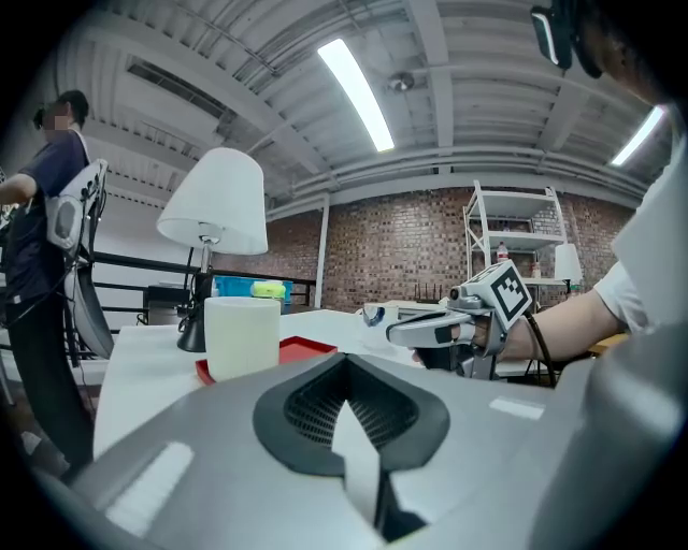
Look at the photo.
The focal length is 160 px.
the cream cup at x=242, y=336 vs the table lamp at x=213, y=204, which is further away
Comparing how far the cream cup at x=242, y=336 and the table lamp at x=213, y=204 are from the camera, the farther is the table lamp.
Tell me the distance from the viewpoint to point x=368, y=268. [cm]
Point x=368, y=268 lies at roughly 240.4 centimetres from the camera.
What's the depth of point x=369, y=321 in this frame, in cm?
In camera coordinates, point x=369, y=321 has a depth of 32.5 centimetres.
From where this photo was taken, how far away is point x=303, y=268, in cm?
The range from the camera to point x=303, y=268 is 296.6 centimetres.
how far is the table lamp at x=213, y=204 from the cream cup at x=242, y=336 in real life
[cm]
In the real scene, the cream cup at x=242, y=336 and the table lamp at x=213, y=204 are separated by 19.3 centimetres, point to point.
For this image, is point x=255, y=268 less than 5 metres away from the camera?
Yes.
